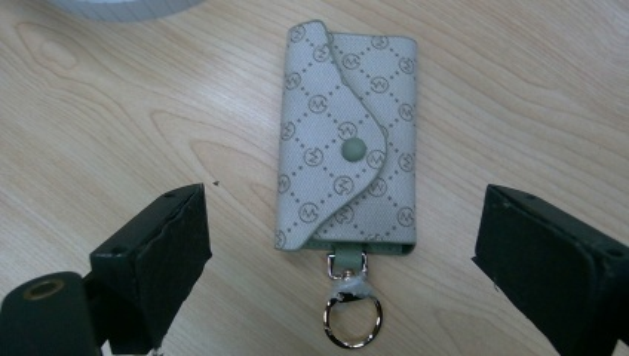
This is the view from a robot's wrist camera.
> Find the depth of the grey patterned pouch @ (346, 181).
Around 13.7 cm.
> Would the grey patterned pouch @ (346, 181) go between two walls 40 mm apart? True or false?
false
